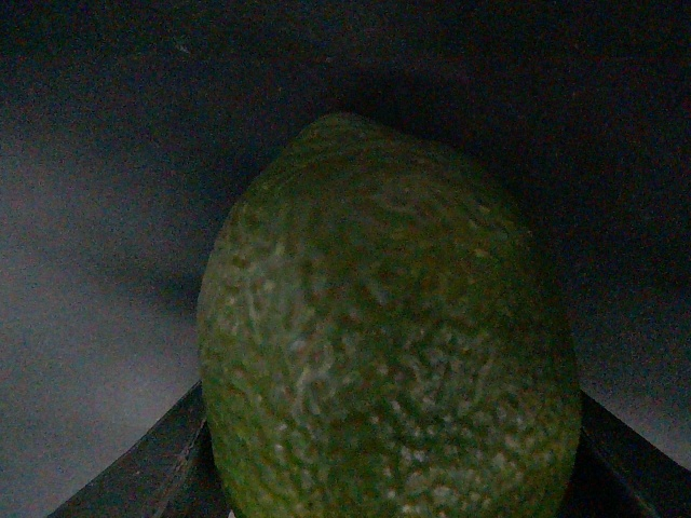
Q1. Which of the point at (137, 337) and the dark green avocado at (388, 346) is the camera farther from?
A1. the point at (137, 337)

Q2. What's the depth to the point at (231, 225)? [cm]
A2. roughly 6.4 centimeters

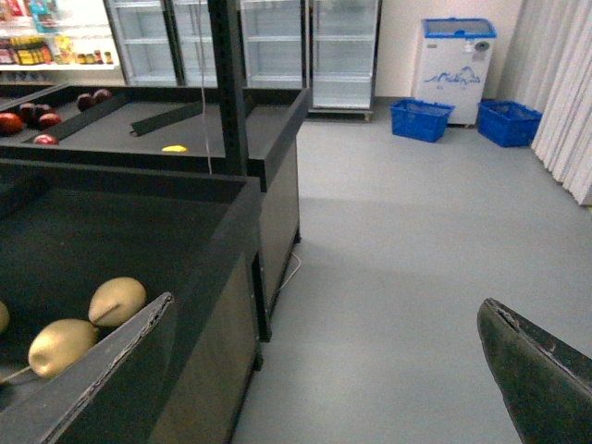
Q3. Which of the point at (48, 417) and the point at (510, 339) is the camera farther from?
A3. the point at (510, 339)

Q4. What's the depth to the point at (560, 397)? [cm]
A4. roughly 7.3 centimeters

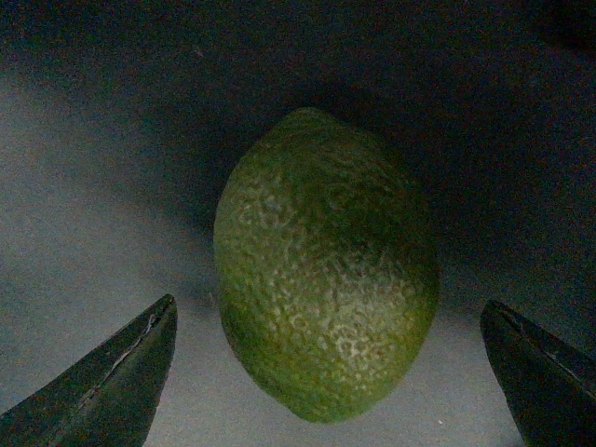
Q5. Which of the point at (286, 67) and the point at (224, 279) is the camera farther from?
A5. the point at (286, 67)

Q6. What's the depth to the avocado at (326, 269)? [cm]
A6. roughly 7.8 centimeters

